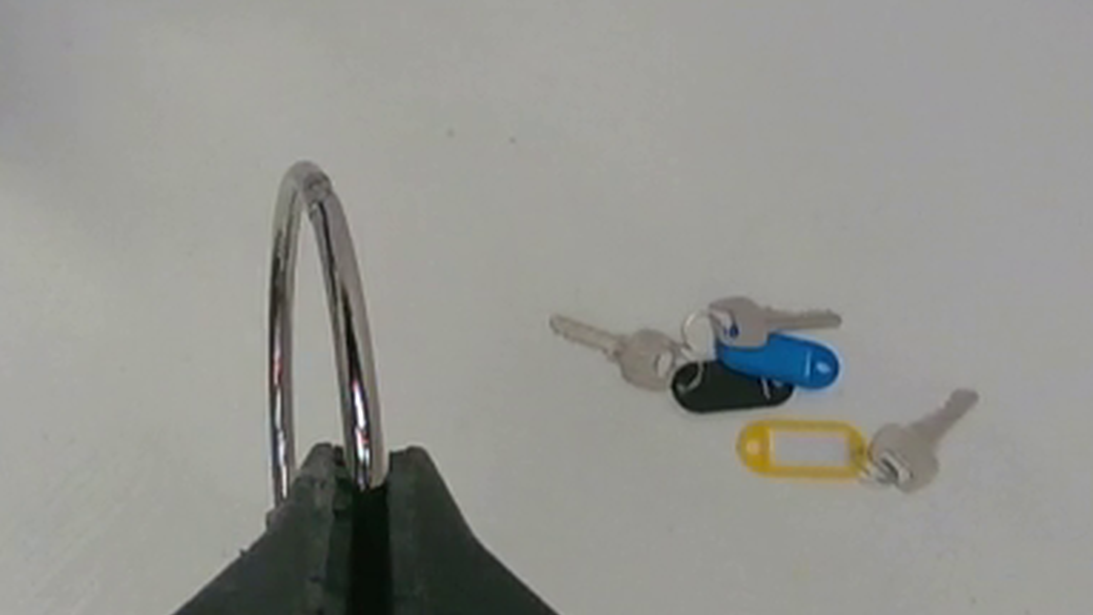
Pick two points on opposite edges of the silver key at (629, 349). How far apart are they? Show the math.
Real size ~ 4.9 cm
Edges: (561, 315), (671, 370)
Size in the image = sqrt((671 - 561)**2 + (370 - 315)**2) = 123 px
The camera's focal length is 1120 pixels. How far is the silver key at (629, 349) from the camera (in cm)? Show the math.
Distance = focal length * real size / size in the image = 1120 * 4.9 / 123 = 44.6 cm
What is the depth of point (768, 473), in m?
0.425
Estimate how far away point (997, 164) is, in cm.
48.0
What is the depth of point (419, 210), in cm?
47.7
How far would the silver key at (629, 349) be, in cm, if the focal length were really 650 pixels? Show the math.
Distance = focal length * real size / size in the image = 650 * 4.9 / 123 = 25.9 cm
